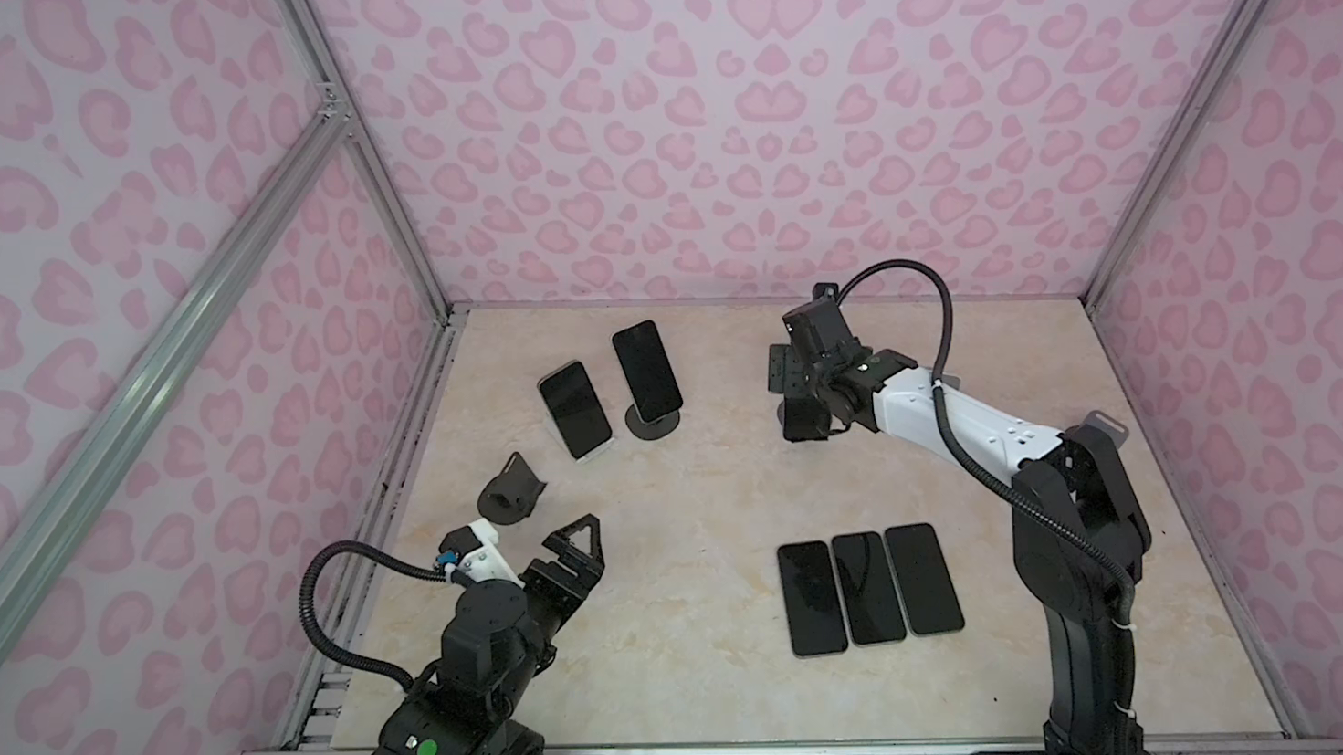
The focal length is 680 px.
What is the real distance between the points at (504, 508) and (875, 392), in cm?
56.7
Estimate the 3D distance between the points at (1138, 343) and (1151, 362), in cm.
5.0
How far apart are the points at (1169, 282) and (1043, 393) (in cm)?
25.8
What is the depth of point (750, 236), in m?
1.16
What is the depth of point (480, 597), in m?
0.58
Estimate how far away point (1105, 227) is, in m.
1.16
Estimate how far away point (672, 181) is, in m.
1.08
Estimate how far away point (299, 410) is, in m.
0.89
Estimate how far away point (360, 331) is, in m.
1.02
